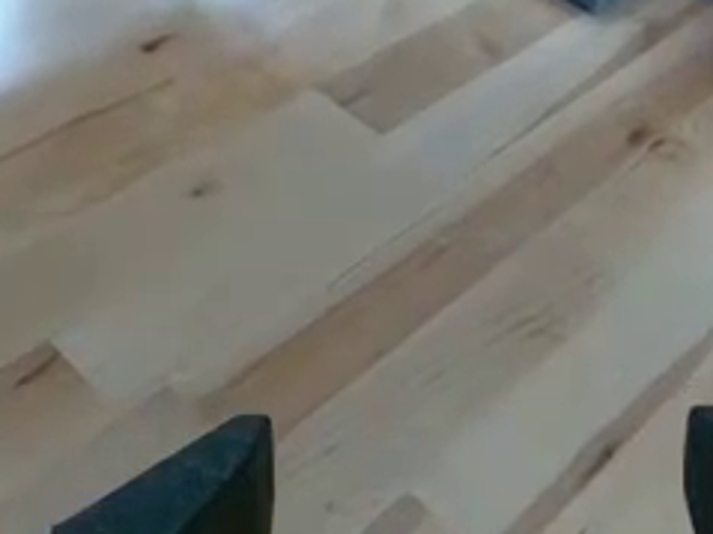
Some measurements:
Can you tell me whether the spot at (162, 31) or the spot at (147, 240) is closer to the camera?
the spot at (147, 240)
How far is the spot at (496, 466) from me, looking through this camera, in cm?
34.7 cm
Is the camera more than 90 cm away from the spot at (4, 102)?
no
